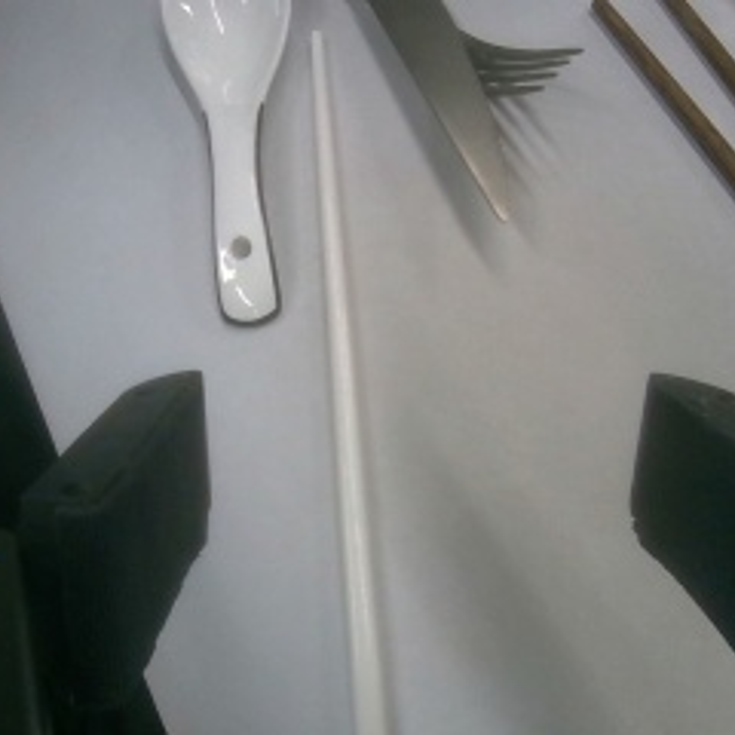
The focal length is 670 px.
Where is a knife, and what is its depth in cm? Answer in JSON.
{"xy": [448, 93], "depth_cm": 19.6}
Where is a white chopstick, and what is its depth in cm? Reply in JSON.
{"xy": [350, 463], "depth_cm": 17.4}
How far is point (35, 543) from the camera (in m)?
0.066
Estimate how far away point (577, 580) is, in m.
0.160
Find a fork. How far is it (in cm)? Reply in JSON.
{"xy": [512, 68], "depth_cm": 20.9}
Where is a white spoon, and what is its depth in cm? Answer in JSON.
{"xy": [225, 32], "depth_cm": 21.1}
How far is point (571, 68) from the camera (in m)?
0.207
